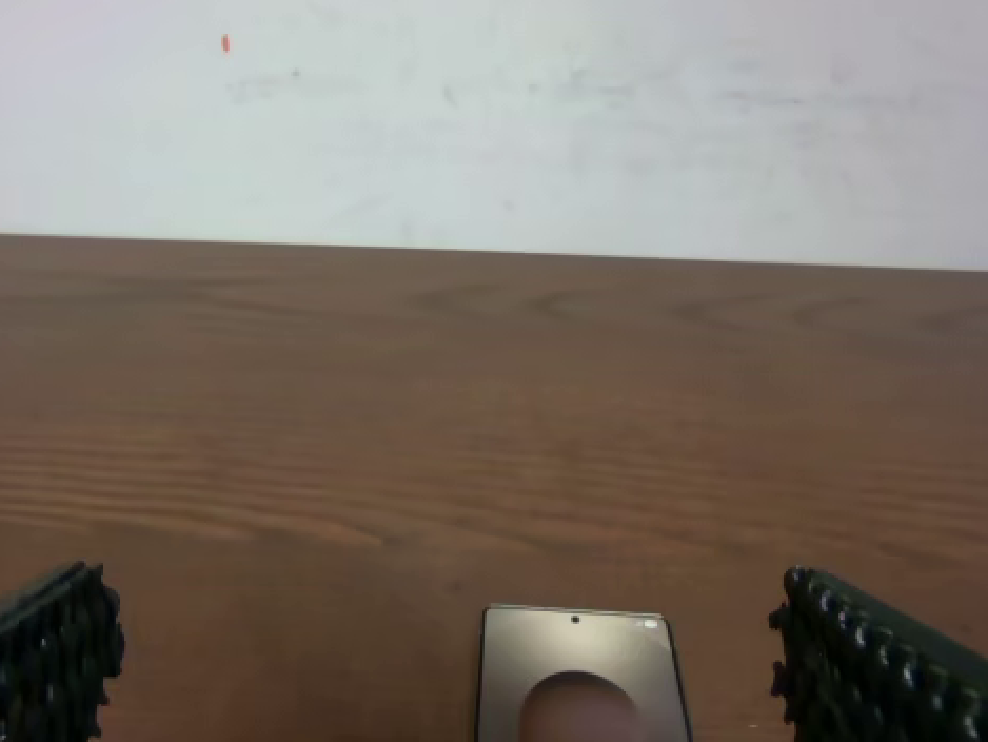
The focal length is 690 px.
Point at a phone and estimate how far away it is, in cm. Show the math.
Position in the image: (580, 677)
Edges: (479, 673), (679, 673)
Size in pixels = 679 − 479 = 200 px
Physical size ≈ 7.8 cm
Depth = focal length × physical size ÷ size in pixels = 690 × 7.8 ÷ 200 = 26.9 cm
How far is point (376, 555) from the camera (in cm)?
31.4
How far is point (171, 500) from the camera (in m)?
0.34
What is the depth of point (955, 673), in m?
0.07
